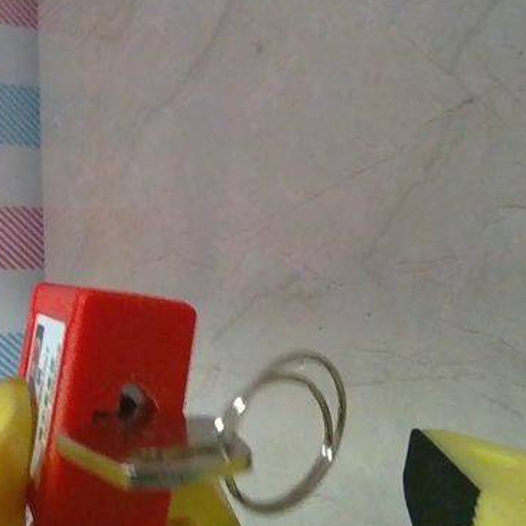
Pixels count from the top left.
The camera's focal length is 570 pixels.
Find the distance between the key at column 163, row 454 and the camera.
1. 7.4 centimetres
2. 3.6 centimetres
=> 1
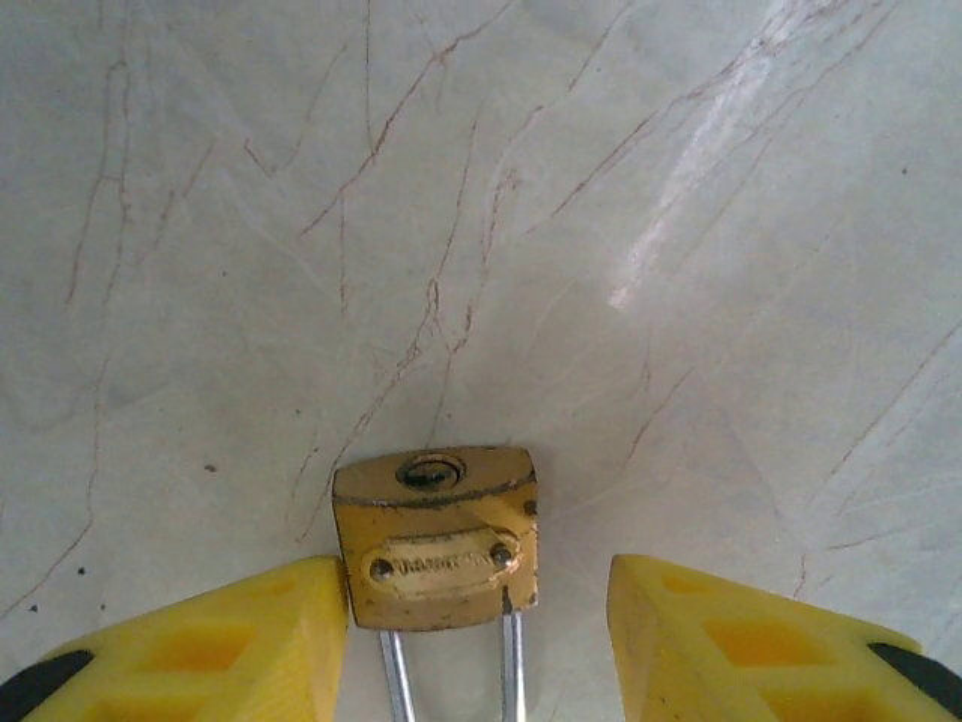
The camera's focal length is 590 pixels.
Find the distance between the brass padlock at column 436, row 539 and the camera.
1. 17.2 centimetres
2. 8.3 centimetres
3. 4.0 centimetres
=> 2
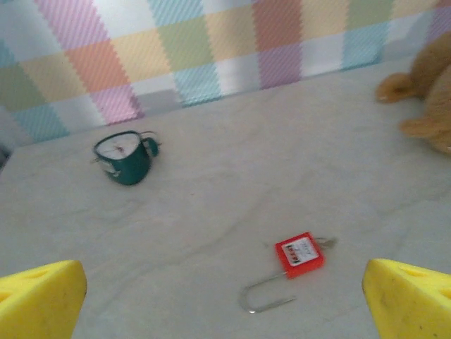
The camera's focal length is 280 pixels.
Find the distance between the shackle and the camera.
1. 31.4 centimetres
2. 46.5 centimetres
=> 1
